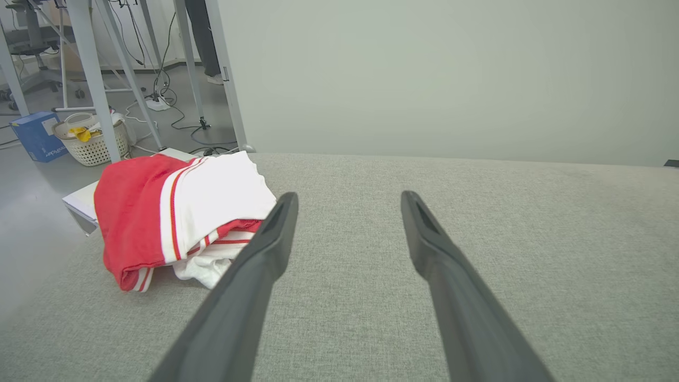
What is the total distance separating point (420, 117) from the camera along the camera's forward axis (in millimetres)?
598

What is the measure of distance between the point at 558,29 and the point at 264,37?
0.575m

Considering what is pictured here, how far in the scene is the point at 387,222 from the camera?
28.9 cm

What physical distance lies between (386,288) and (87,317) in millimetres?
256

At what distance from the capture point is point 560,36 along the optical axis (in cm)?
47.1

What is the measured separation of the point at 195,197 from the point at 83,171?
1.183 metres

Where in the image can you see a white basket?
(94, 142)

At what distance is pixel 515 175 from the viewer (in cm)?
37.9

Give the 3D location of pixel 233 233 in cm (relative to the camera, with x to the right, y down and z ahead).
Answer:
(-10.1, 4.9, 24.5)

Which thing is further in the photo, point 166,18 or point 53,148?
point 166,18

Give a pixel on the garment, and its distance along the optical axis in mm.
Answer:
[175, 215], 226 mm

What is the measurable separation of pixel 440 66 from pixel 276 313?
541mm

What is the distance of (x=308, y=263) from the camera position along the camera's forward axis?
245 millimetres

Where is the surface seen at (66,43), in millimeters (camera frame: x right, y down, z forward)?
(-1709, -863, 1517)

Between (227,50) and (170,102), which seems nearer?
(227,50)

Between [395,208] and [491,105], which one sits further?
[491,105]

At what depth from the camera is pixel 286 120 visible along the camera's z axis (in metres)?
0.646

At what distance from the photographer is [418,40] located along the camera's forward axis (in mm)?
509

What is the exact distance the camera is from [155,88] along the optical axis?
5.225 feet
